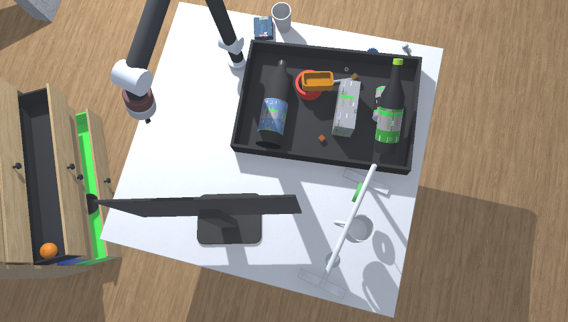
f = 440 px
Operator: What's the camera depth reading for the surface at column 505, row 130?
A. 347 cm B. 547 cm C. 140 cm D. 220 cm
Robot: D
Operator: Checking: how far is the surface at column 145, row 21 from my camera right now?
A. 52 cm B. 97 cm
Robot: B
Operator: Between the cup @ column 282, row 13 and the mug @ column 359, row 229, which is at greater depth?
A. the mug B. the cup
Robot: B
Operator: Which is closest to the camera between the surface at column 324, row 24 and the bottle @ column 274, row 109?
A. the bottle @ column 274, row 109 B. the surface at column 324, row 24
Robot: A
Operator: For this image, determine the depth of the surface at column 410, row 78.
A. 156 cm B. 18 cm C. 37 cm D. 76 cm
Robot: A
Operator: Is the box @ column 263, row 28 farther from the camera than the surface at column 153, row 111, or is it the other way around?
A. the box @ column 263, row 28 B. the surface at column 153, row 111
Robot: A
